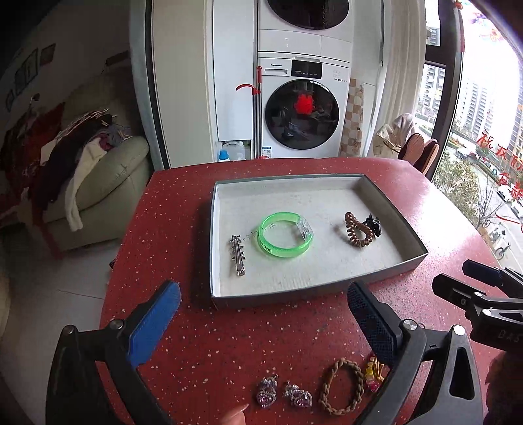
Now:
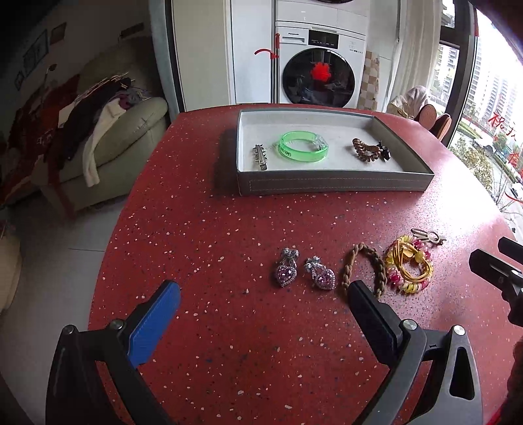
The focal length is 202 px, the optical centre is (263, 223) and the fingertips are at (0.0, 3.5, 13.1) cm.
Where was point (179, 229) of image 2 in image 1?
[161, 344]
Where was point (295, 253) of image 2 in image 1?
[274, 381]
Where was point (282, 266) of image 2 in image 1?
[262, 393]
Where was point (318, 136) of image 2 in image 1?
[302, 219]
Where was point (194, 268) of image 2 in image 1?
[181, 386]
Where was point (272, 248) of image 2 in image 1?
[253, 371]
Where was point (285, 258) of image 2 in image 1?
[264, 386]
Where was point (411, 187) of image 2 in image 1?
[402, 272]
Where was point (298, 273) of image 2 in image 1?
[277, 396]
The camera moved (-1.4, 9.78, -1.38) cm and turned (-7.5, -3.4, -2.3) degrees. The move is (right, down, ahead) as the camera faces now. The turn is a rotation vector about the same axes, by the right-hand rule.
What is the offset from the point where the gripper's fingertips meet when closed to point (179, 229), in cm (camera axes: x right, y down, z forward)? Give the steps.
Match in image 1: (161, 344)
Lens distortion: too large to triangulate
Estimated depth ≈ 20.6 cm
Right of the camera ≈ -9.2 cm
Down from the camera ≈ 0.7 cm
Offset = (right, down, depth) − fingertips = (-9.2, 0.7, 20.6) − (0.0, 3.5, 13.1) = (-9.2, -2.8, 7.5) cm
Is that point where the fingertips would close? no
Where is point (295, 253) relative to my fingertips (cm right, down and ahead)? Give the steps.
Match in image 1: (274, 381)
Lens distortion: too large to triangulate
Estimated depth ≈ 16.7 cm
Right of the camera = (x − centre x) × depth ÷ focal length = (295 − 263) × 16.7 ÷ 202 = 2.6 cm
Down from the camera = (y − centre y) × depth ÷ focal length = (253 − 223) × 16.7 ÷ 202 = 2.5 cm
Offset = (right, down, depth) − fingertips = (2.6, 2.5, 16.7) − (0.0, 3.5, 13.1) = (2.6, -1.0, 3.6) cm
Is that point where the fingertips would close? no
